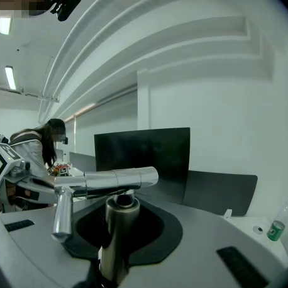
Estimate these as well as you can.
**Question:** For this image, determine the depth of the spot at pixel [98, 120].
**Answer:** Estimated at 128 centimeters.

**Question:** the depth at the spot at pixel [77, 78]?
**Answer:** Roughly 106 centimeters from the viewpoint.

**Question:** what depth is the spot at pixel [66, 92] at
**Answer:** 126 centimeters or so.

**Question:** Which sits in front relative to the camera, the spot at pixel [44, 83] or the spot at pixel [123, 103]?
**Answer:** It's the spot at pixel [123, 103].

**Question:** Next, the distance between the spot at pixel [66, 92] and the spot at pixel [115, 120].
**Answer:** Roughly 124 centimeters.

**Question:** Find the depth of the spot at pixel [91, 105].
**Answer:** Its depth is about 132 centimeters.

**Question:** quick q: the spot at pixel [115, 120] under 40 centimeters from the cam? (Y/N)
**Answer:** N

